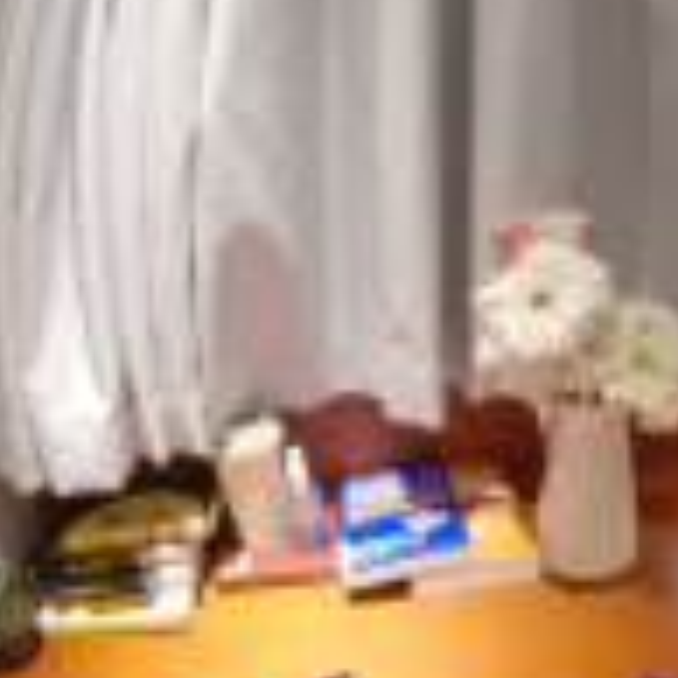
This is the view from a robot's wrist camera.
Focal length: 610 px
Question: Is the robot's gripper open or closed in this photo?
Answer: It can't be determined, because no gripper is clearly visible in the photo.

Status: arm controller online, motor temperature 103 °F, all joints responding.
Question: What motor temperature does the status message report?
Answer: The reported motor temperature is 103 °F.

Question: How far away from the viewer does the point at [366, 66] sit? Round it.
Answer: 65 centimetres

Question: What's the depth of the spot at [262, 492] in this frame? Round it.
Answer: 69 centimetres

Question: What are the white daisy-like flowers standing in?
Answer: A pale vase

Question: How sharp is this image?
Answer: Blurry and low-resolution

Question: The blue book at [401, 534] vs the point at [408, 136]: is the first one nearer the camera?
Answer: no

